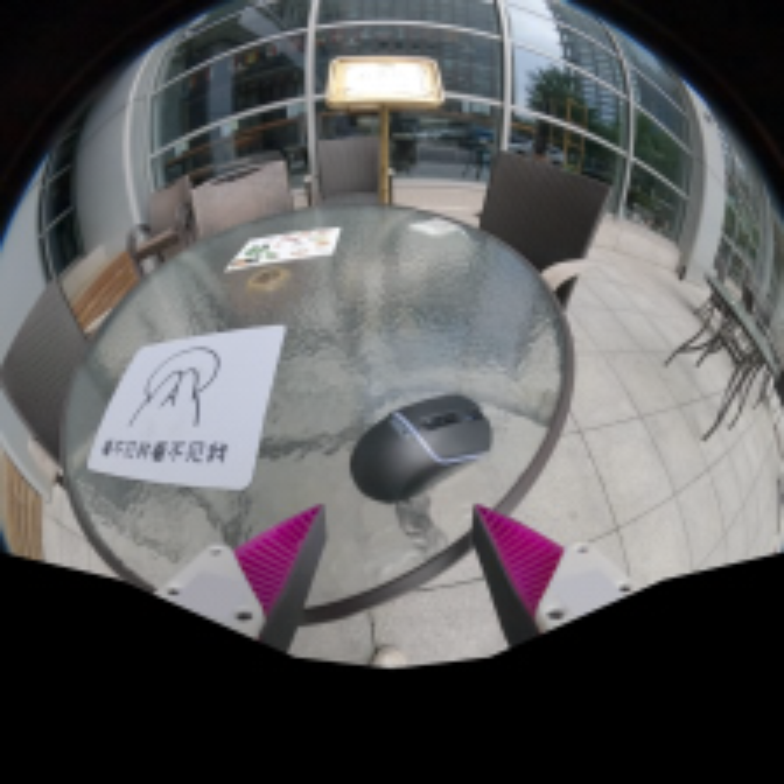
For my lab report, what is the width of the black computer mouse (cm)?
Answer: 5.9 centimeters
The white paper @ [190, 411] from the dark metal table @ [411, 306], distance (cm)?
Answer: 29.3 centimeters
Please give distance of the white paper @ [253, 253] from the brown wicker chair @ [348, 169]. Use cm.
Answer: 210.9 centimeters
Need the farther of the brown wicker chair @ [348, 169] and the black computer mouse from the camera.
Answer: The brown wicker chair
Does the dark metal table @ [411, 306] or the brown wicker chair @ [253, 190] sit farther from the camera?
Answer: The brown wicker chair
